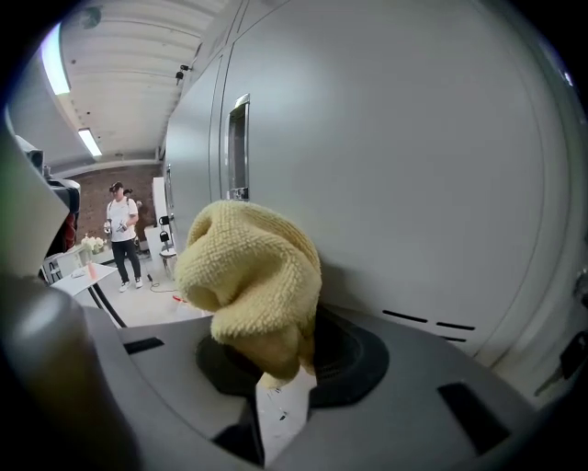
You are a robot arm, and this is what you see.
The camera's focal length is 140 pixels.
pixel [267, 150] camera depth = 3.8 in
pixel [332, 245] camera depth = 3.3 in
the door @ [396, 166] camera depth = 2.2 in
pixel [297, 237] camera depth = 3.1 in
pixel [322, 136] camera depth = 2.8 in
